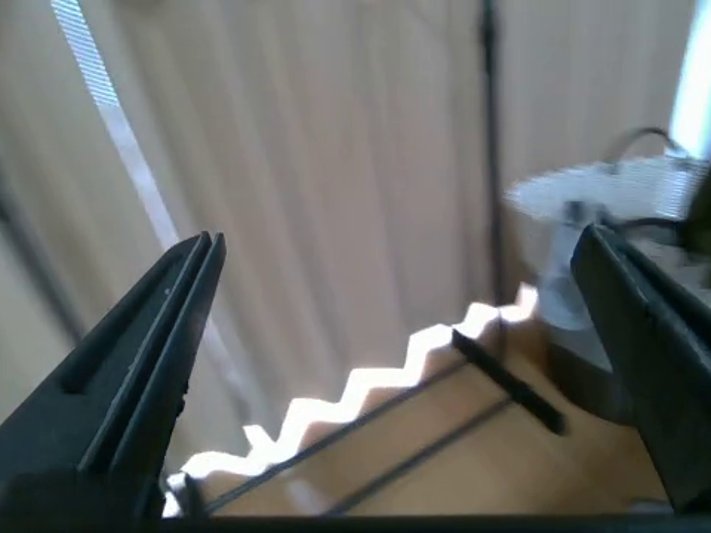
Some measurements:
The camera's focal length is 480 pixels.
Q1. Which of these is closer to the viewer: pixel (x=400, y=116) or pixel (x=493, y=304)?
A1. Pixel (x=400, y=116)

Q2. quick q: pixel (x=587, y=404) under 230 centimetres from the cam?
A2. Yes

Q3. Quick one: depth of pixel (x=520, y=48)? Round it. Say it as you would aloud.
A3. Ninety-nine centimetres

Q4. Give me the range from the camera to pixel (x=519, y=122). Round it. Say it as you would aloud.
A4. One hundred seven centimetres

